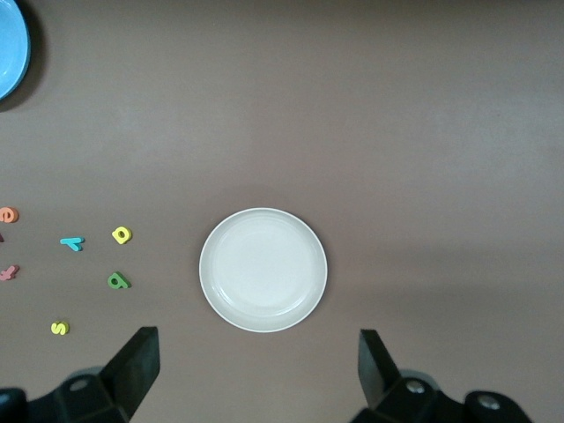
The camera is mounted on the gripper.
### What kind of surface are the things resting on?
A plain grayish-brown flat surface

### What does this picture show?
Two black robot gripper parts reach in at the bottom of a plain surface that holds a white plate, some small colorful letters and part of a blue dish.

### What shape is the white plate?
Round

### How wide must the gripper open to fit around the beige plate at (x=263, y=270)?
19.9 centimeters

